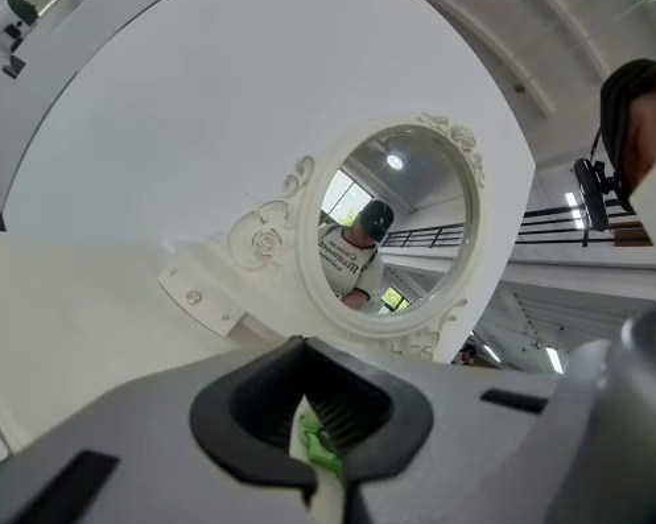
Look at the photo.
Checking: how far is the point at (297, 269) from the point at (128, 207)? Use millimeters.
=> approximately 474 mm
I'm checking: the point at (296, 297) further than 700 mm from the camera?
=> no
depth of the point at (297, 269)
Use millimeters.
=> approximately 448 mm
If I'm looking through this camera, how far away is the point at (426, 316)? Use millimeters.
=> approximately 526 mm
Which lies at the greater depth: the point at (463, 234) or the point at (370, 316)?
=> the point at (463, 234)
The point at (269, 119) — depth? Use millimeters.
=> approximately 412 mm
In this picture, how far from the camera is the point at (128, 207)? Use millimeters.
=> approximately 355 mm
